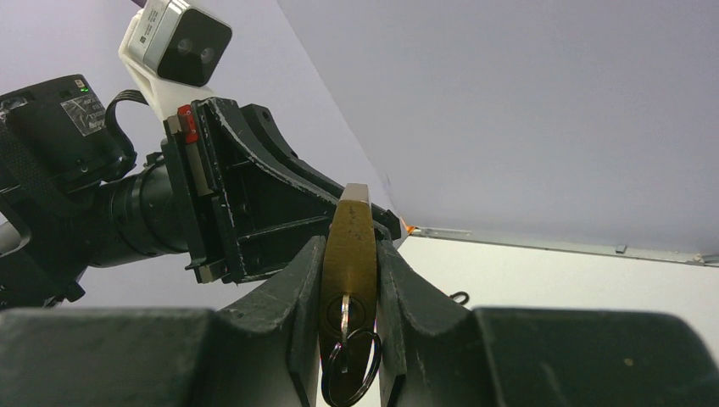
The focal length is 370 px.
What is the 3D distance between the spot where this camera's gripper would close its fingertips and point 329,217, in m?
0.038

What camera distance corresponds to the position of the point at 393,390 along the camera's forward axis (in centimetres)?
8.3

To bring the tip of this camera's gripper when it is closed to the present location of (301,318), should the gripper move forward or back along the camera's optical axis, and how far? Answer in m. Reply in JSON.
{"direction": "back", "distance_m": 0.066}

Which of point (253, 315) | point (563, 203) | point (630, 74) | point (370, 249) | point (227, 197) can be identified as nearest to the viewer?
point (253, 315)

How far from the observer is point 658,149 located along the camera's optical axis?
1.778 feet

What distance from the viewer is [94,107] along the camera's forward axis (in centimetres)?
21.6

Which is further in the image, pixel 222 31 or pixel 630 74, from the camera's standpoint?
pixel 630 74

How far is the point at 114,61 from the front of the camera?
0.609 meters

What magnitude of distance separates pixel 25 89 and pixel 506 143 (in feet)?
2.246

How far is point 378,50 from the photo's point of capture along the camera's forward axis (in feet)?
2.418

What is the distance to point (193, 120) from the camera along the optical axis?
6.98 inches

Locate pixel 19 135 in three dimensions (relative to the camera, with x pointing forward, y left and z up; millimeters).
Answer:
(188, 174, 35)

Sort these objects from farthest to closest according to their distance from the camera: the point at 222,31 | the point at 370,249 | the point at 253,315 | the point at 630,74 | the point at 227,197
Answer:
1. the point at 630,74
2. the point at 222,31
3. the point at 227,197
4. the point at 370,249
5. the point at 253,315

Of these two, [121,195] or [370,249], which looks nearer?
[370,249]

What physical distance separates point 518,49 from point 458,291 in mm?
455

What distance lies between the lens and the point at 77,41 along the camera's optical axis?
1.893ft

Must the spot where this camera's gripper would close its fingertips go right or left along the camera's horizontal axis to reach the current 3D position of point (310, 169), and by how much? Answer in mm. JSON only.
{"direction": "left", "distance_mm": 23}

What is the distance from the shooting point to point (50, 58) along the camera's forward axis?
0.556m

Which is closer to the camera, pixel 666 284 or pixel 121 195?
pixel 121 195

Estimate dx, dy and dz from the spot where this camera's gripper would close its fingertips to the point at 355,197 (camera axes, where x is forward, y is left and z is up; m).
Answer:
(-0.016, -0.003, 0.020)

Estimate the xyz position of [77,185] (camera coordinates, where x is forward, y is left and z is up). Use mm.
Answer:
(207, 159, 10)

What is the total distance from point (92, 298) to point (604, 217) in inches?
35.52

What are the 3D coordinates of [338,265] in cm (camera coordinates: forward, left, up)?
(11.0, 0.5, -1.9)

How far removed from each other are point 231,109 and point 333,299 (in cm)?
13.3

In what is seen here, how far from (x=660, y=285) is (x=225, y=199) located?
0.657m

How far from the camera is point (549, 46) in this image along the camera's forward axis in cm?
54.1

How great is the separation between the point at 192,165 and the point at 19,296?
0.139 m
